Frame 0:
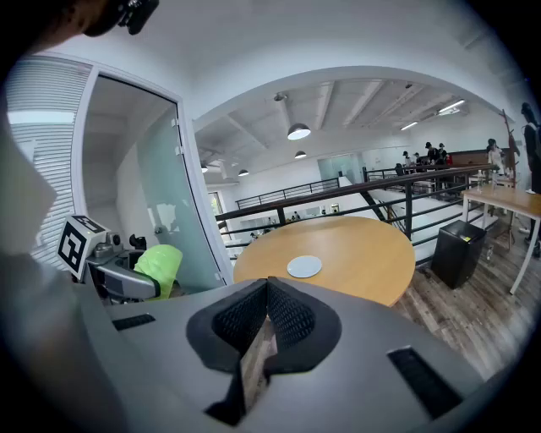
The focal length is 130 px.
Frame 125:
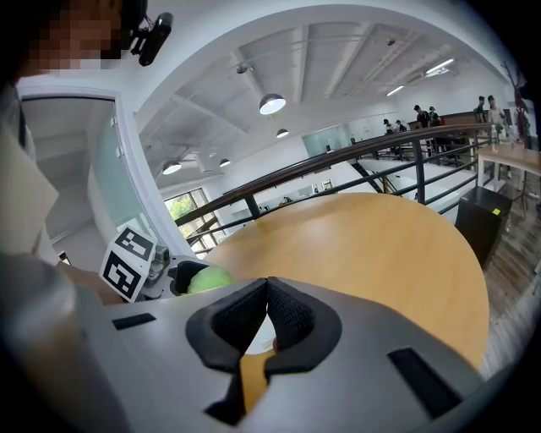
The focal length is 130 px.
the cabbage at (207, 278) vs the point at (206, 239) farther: the point at (206, 239)
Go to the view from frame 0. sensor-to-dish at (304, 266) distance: 0.53 metres
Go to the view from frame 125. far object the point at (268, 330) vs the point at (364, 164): the point at (364, 164)
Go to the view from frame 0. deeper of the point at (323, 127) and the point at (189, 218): the point at (323, 127)
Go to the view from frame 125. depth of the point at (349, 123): 4.80 metres
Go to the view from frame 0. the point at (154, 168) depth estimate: 1.14 metres
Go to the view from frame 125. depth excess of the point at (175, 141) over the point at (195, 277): 3.09 metres
